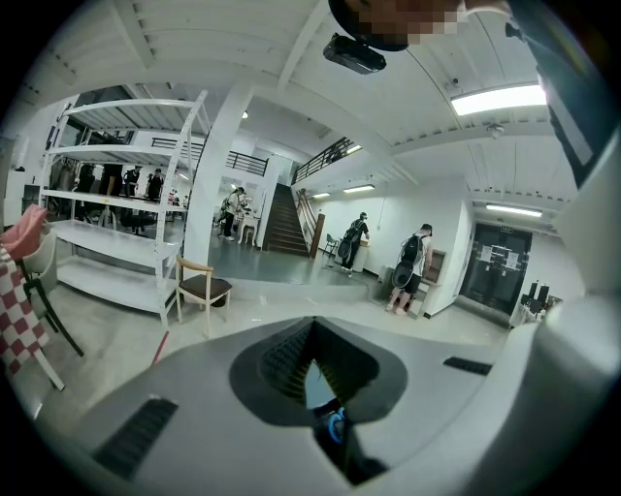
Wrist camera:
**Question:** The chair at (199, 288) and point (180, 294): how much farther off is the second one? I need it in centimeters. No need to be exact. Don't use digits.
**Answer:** twenty-six centimetres

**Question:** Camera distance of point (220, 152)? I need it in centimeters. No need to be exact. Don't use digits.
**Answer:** one hundred twenty-two centimetres

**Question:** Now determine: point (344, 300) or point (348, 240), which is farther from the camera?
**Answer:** point (348, 240)

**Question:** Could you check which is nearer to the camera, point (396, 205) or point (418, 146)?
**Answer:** point (418, 146)

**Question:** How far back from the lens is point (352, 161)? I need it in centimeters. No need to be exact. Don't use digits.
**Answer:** two hundred ninety-five centimetres

